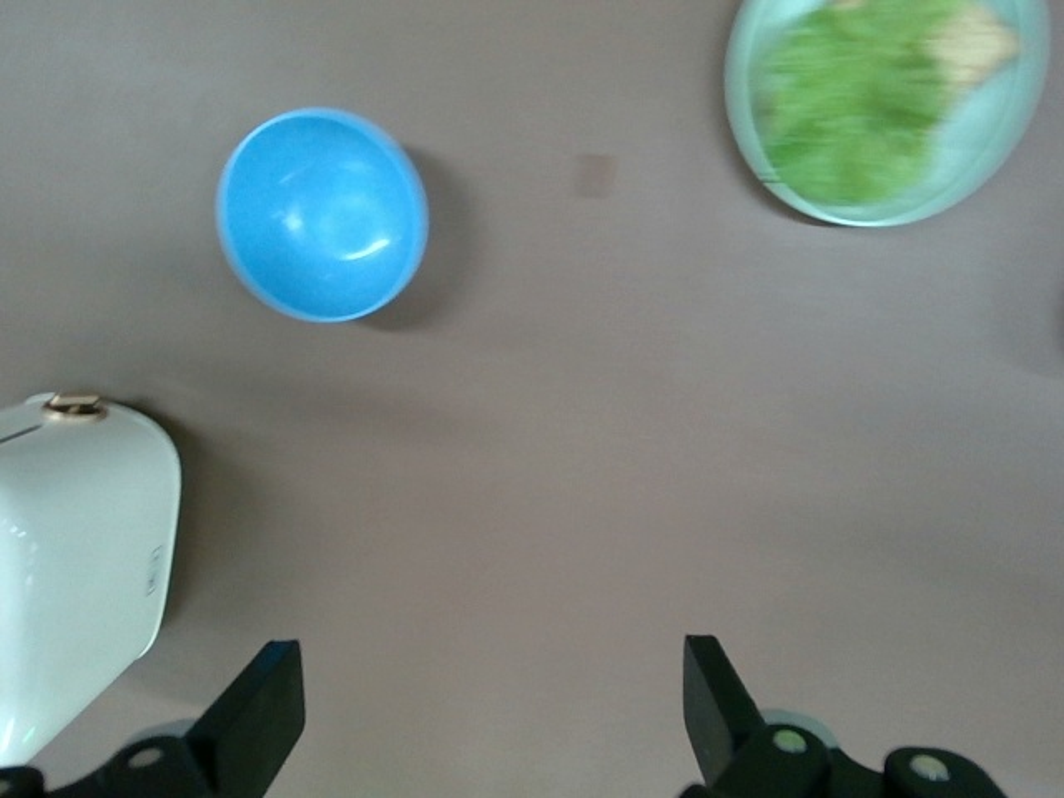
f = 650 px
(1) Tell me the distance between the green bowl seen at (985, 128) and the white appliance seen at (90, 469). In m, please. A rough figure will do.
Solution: 0.64 meters
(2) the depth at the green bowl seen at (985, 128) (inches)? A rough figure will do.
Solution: 17 inches
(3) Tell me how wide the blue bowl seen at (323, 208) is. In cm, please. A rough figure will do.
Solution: 14 centimeters
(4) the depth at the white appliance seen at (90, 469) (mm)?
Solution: 421 millimeters
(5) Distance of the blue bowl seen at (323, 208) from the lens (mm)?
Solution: 465 millimeters
